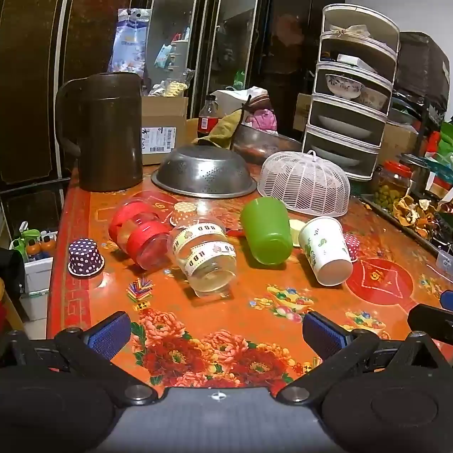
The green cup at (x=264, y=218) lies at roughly 35.9 centimeters from the camera.
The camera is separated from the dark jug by 43.7 centimeters.
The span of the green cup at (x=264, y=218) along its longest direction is 10.0 centimeters.
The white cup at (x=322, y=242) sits 33.7 centimeters from the camera.
